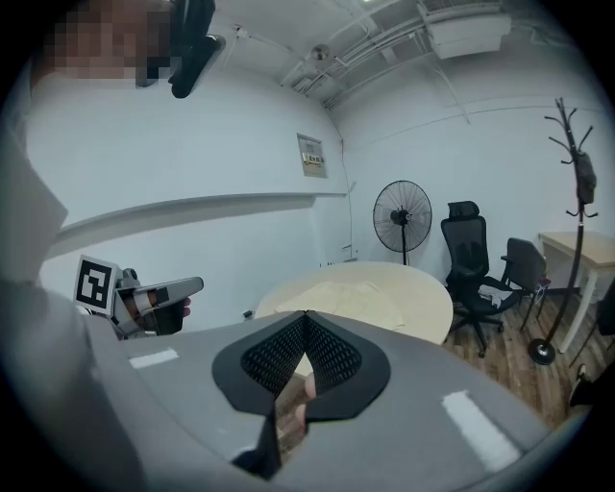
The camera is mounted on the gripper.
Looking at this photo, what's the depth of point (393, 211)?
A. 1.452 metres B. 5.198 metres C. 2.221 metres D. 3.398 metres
A
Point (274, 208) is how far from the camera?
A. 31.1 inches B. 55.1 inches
B
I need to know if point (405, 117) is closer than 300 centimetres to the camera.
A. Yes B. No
A
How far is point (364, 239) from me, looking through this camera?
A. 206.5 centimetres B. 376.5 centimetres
A
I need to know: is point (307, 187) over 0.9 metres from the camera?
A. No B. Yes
B
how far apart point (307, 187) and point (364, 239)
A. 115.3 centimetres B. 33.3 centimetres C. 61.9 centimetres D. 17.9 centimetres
A
